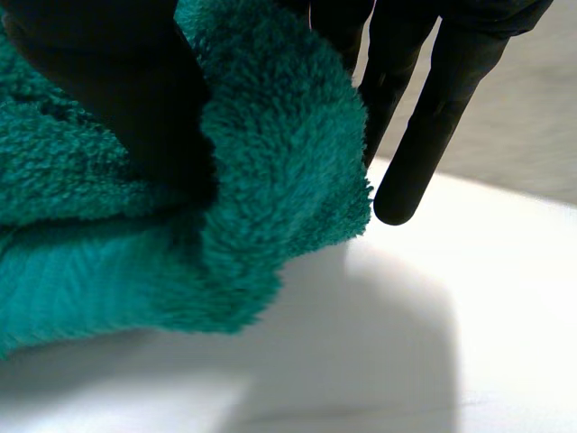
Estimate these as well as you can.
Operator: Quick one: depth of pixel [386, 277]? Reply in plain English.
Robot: I'd estimate 37.4 centimetres.
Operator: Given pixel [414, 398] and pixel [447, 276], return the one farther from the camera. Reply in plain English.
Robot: Pixel [447, 276] is more distant.
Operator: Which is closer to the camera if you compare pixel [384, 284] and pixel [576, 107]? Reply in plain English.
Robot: Going with pixel [384, 284].
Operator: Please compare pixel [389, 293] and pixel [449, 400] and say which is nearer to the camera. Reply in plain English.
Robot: Pixel [449, 400] sits closer.
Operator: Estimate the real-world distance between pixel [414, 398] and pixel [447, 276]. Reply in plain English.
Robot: roughly 13.8 centimetres
